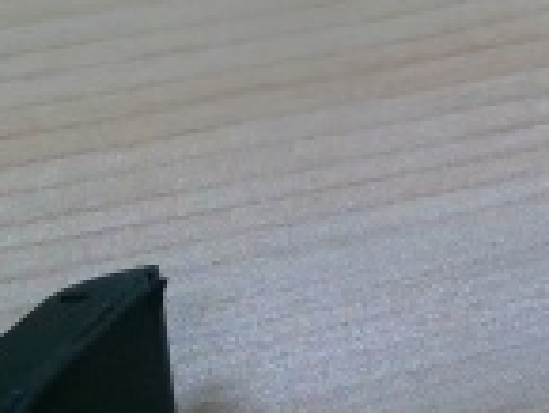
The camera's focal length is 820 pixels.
| point (1, 331) camera distance (cm) | 11.5 |
| point (342, 85) distance from viewpoint (cm) | 12.9 |
| depth order point (141, 392) vs point (460, 263) - farther | point (460, 263) |
| viewer distance to point (433, 195) (cm) | 11.6 |
| more distant: point (81, 289) or point (88, 233) | point (88, 233) |
| direct distance point (1, 331)–point (141, 392) (cm) | 3.9 |
